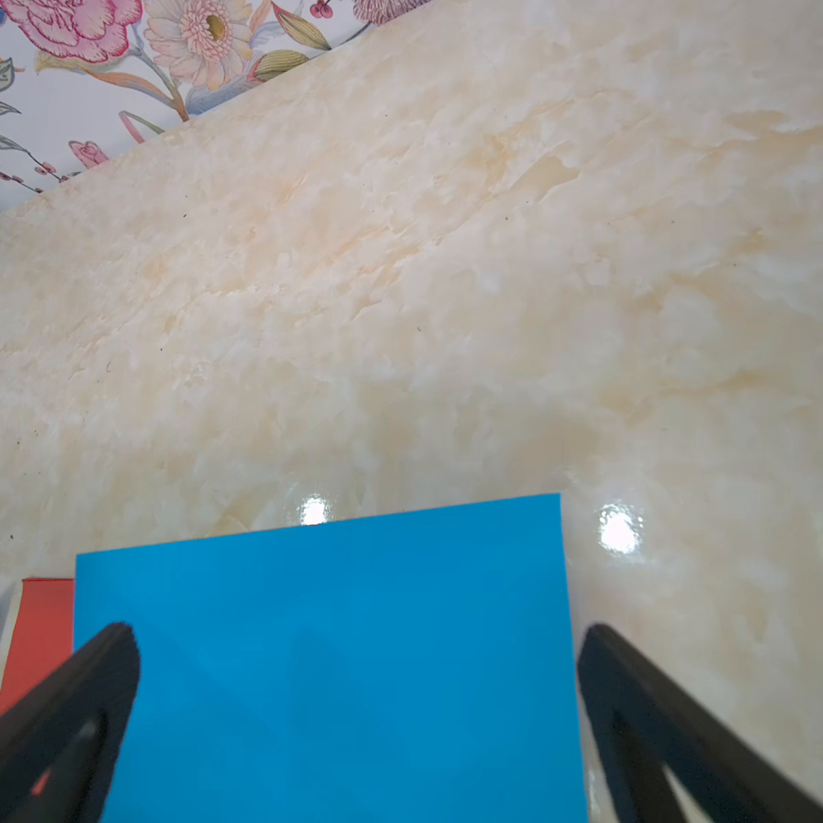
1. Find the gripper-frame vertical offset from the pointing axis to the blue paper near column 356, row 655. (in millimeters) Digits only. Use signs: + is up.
-73
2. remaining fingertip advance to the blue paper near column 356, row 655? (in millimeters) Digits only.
55
